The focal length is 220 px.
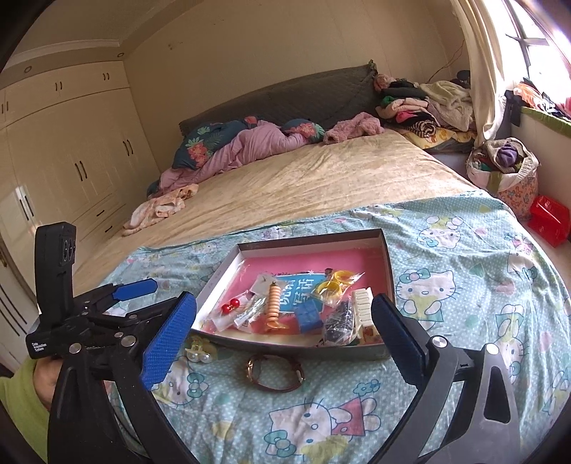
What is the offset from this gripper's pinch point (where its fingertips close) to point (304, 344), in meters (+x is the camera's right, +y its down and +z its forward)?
(0.026, 0.106, 0.128)

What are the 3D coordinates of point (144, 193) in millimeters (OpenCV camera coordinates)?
(-1823, -537, 2418)

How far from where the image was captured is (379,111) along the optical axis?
1588mm

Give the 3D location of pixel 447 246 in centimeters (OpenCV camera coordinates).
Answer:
(29.7, 2.1, 31.7)

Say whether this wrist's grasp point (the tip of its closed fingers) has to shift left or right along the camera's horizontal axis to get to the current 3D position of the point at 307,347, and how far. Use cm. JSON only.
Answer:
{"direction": "right", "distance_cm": 2.5}

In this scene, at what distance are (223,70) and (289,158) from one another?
5.361 feet

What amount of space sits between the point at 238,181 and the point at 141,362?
115.7cm

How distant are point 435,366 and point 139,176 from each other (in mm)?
3086

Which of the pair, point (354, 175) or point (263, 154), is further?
point (263, 154)

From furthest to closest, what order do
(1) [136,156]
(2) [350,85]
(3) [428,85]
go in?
(1) [136,156] → (2) [350,85] → (3) [428,85]

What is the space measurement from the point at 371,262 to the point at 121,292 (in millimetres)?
375

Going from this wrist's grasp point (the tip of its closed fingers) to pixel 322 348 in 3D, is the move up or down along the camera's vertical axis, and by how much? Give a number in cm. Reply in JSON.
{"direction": "down", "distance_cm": 8.7}

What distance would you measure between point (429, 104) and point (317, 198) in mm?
1413

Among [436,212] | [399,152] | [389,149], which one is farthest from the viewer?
[389,149]

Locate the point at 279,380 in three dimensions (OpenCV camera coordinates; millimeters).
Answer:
(-5, 182, 230)

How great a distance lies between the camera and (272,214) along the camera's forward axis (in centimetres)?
64.9

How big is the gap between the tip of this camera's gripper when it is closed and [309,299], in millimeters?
176

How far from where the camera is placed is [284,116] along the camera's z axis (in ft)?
6.08

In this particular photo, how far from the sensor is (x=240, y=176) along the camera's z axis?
1.26 metres

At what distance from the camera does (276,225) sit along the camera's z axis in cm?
56.8

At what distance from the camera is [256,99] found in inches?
73.62

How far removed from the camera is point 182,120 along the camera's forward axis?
221.7 cm

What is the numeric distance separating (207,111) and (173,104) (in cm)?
56.1

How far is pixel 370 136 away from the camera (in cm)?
123.8

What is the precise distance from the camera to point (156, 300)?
1.423 feet

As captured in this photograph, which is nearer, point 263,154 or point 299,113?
point 263,154

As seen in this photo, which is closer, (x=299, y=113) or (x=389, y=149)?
(x=389, y=149)
